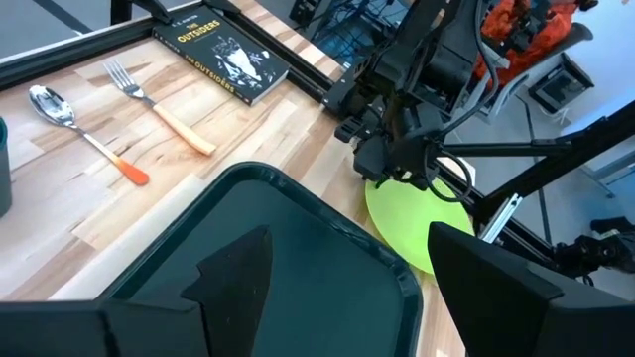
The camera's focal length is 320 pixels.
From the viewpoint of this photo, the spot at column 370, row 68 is 58.3 centimetres away.
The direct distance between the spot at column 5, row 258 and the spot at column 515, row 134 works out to 405.2 centimetres.
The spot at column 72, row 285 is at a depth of 31.3 centimetres.
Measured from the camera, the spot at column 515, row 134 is 349.1 centimetres away.
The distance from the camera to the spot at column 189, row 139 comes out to 46.8 centimetres.
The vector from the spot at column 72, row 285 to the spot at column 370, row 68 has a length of 52.8 centimetres.
